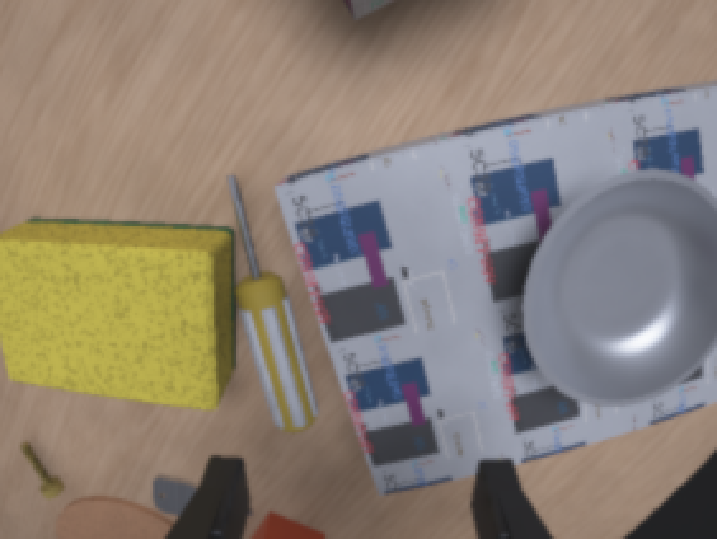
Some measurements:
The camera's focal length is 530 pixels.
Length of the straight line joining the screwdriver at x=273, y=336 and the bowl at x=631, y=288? The screwdriver at x=273, y=336 and the bowl at x=631, y=288 are 5.4 inches apart.
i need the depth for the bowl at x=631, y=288 The estimated depth of the bowl at x=631, y=288 from the camera is 7.2 inches.
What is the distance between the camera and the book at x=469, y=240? The camera sees the book at x=469, y=240 at a depth of 7.2 inches.
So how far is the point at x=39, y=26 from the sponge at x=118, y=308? Measured point to point, the point at x=39, y=26 and the sponge at x=118, y=308 are 4.9 inches apart.
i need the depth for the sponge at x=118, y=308 The sponge at x=118, y=308 sits 7.1 inches from the camera.
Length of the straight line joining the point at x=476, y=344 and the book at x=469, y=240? In the real scene, the point at x=476, y=344 and the book at x=469, y=240 are separated by 1.6 inches, point to point.
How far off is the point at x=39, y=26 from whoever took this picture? From the lens, the point at x=39, y=26 is about 7.1 inches away.
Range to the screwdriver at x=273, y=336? The distance from the camera to the screwdriver at x=273, y=336 is 7.9 inches.
